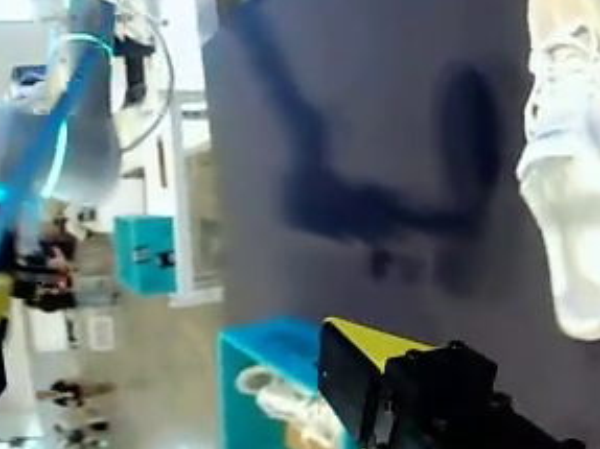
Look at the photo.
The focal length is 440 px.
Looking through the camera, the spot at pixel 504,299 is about 0.44 m away.
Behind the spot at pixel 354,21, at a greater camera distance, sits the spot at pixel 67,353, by 6.34 m.
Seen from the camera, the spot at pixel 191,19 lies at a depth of 2.72 m.
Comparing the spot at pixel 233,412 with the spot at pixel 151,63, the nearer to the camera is the spot at pixel 233,412.
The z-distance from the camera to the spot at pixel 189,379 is 3.93 m.
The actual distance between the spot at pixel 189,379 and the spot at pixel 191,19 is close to 3.14 m.
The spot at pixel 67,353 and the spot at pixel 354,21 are 8.01 m apart.
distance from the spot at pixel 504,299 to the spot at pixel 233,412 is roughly 0.55 m
